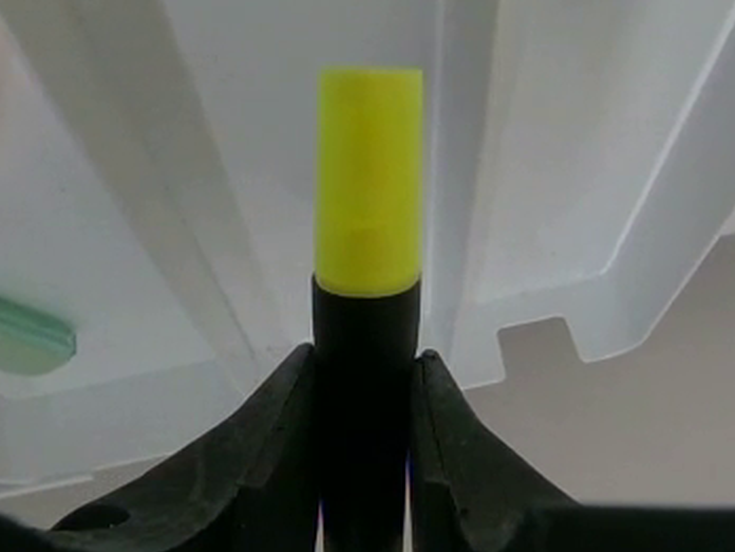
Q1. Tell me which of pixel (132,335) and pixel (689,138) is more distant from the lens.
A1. pixel (132,335)

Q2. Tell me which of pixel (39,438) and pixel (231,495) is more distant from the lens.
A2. pixel (39,438)

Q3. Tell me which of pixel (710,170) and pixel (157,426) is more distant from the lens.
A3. pixel (157,426)

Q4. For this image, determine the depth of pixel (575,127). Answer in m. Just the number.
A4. 0.244

